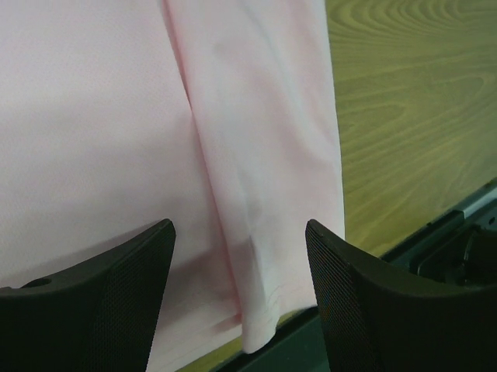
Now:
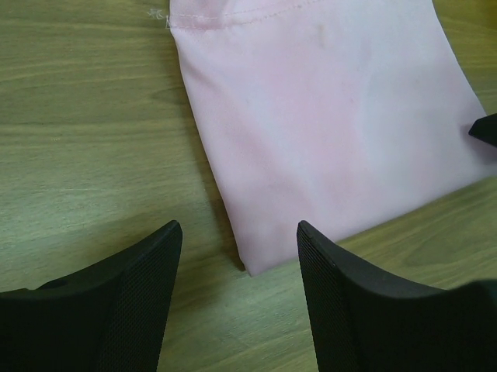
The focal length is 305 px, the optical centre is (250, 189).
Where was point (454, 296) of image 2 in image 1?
on the gripper
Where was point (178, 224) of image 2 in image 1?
on the gripper
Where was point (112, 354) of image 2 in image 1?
on the gripper
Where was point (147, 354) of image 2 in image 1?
on the gripper
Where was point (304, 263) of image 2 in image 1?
on the gripper
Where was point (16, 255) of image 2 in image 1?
out of view
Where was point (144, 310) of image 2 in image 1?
on the gripper
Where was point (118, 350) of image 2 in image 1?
on the gripper
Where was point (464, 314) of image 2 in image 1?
on the gripper
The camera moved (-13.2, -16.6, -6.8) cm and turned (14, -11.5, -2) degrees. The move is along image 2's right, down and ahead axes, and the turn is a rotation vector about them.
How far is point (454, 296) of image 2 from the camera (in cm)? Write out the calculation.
In image 1: it moves with the camera, so can't triangulate
Depth by eye ~ 3.8 cm
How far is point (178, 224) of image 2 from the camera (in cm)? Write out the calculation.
In image 1: it moves with the camera, so can't triangulate
Depth by eye ~ 14.2 cm
